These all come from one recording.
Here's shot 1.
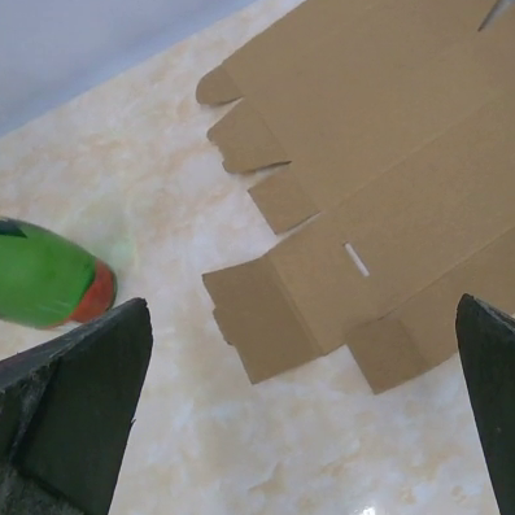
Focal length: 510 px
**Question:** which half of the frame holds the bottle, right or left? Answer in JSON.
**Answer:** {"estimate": "left"}

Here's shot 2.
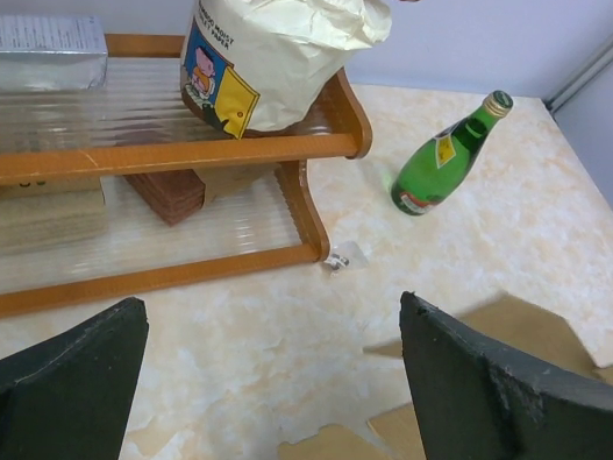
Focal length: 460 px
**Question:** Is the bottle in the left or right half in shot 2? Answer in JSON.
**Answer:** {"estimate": "right"}

